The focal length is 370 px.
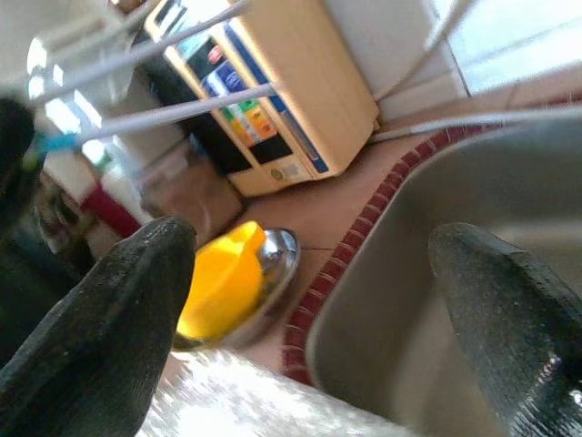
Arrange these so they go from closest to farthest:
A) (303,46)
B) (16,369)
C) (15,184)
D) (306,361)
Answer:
1. (16,369)
2. (15,184)
3. (306,361)
4. (303,46)

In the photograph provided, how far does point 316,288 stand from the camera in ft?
1.074

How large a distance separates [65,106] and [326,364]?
492mm

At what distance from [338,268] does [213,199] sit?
0.894 ft

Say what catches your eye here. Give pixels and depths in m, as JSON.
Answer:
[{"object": "steel dish", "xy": [273, 264], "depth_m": 0.339}]

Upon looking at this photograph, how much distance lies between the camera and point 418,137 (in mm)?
430

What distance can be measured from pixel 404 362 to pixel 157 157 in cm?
42.5

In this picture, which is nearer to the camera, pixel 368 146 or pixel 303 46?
pixel 303 46

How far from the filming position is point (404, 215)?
0.393 metres

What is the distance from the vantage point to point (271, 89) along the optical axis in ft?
1.286

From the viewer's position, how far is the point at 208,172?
0.547 metres

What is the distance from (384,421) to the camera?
168 mm

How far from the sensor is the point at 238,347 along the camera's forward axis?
0.305 meters

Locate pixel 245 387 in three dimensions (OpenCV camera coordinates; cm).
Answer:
(-2.6, 10.9, 22.5)

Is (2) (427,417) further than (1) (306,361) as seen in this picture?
Yes

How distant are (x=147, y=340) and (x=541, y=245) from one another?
0.432 meters

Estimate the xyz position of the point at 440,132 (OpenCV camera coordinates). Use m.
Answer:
(0.173, -0.091, 0.408)

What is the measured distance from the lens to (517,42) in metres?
0.374
